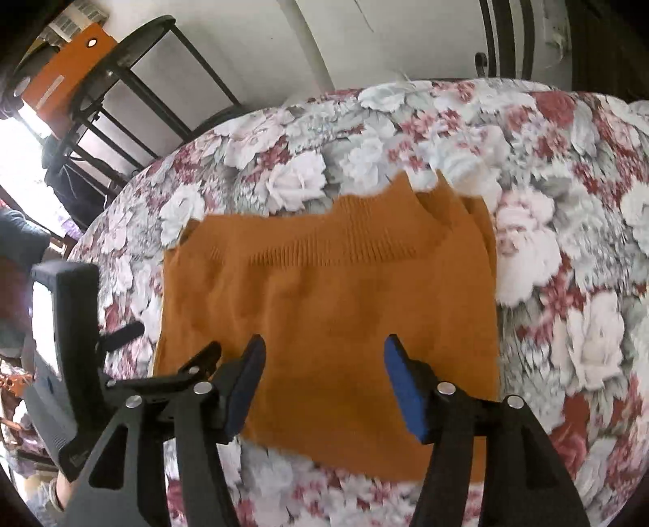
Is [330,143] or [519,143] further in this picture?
[330,143]

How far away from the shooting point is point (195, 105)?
1.995ft

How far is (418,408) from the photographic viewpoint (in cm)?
7.2

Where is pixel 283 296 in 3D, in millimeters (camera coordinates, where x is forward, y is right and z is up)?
(196, -34, -16)

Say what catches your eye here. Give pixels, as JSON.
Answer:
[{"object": "orange box", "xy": [65, 77]}, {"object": "floral tablecloth", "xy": [568, 243]}, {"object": "black metal rack", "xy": [134, 81]}]

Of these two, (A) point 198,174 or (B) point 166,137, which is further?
(B) point 166,137

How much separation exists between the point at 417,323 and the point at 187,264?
0.231m

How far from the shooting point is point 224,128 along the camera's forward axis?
12.38 inches

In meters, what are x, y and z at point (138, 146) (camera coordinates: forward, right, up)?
(0.714, -0.778, 0.535)

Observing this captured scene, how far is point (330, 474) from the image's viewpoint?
0.469ft

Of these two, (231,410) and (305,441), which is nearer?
(231,410)

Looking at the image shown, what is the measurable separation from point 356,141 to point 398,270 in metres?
0.132

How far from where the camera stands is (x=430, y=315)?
0.147 meters

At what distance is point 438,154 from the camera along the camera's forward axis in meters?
0.174

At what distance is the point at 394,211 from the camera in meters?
0.172

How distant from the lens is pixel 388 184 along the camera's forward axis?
0.192m

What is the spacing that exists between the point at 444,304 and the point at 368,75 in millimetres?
610

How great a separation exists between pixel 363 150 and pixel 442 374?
19.2cm
